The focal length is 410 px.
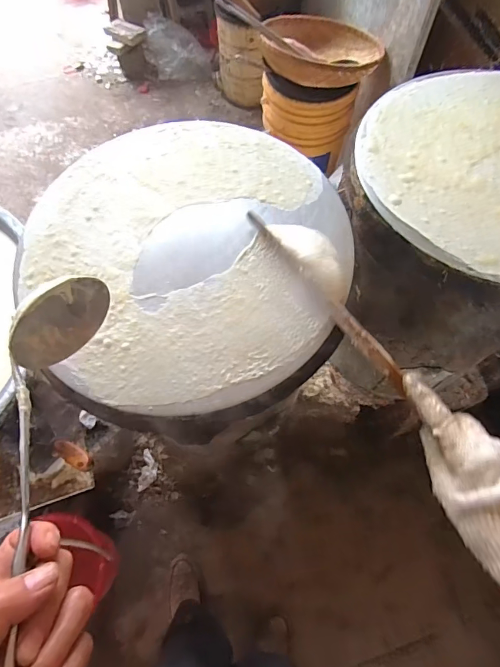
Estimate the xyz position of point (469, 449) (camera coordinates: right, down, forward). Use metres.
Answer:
(0.180, 0.095, 0.335)

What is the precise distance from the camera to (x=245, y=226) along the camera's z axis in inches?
18.94

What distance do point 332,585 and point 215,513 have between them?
36.0 cm

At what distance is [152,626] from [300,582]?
0.401 meters

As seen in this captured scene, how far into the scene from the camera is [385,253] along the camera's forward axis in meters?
0.553

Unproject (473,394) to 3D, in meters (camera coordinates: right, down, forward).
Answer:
(0.502, 0.138, 0.916)

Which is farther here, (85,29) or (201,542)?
(85,29)

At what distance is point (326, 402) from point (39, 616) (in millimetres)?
751

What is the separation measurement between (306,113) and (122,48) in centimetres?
99.3

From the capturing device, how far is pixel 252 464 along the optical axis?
1211 millimetres

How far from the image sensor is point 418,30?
979 mm

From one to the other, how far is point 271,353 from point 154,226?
0.209 m

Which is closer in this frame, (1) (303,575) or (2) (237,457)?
(1) (303,575)

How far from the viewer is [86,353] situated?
0.436 meters

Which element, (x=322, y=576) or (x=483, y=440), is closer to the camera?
(x=483, y=440)

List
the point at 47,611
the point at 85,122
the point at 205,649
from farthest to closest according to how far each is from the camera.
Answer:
the point at 85,122, the point at 205,649, the point at 47,611

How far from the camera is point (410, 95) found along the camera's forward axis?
1.942 feet

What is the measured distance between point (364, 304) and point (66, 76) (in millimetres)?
1907

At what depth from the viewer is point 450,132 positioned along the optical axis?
1.827 feet

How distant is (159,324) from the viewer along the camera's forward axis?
17.47 inches

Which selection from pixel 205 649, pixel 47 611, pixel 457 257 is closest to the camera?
pixel 47 611

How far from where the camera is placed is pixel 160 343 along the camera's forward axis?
438 mm

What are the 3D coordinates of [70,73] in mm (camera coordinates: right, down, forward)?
(-809, -1169, 1838)
